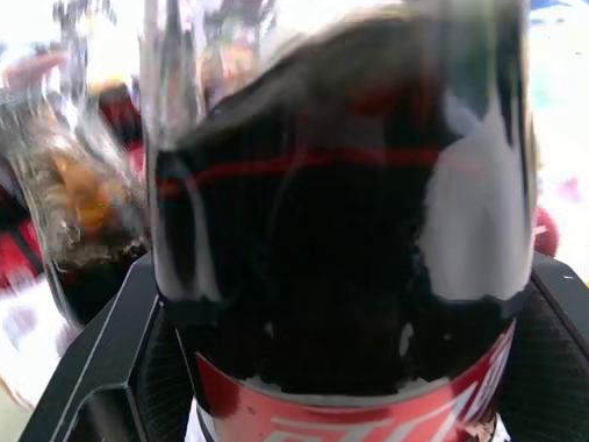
Is the spot at pixel (426,432) farther from the camera than the spot at pixel (78,216), or is it the other way around? Answer in a sentence.
Answer: Comparing the spot at pixel (78,216) and the spot at pixel (426,432), the more distant object is the spot at pixel (78,216).
Depth to the spot at pixel (469,387), please. Answer in a sentence.
Answer: The camera's distance to the spot at pixel (469,387) comes out to 2.4 inches.
depth from camera for the spot at pixel (174,358)
Answer in a sentence.
Answer: The estimated depth of the spot at pixel (174,358) from the camera is 2.6 inches.
the depth at the spot at pixel (237,432)? Answer in a sentence.
Answer: The range from the camera to the spot at pixel (237,432) is 2.5 inches.
Distance of the spot at pixel (116,309) from camera < 4.7 inches? (yes/no)
Answer: Yes
How far away does the spot at pixel (99,370) sit from the point where this was shot? Answer in a sentence.
Answer: Judging by eye, the spot at pixel (99,370) is 2.2 inches from the camera.
